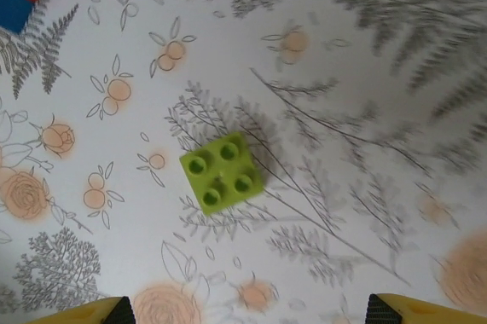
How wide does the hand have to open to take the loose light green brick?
about 3.2 cm

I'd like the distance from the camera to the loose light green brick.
about 15.6 cm

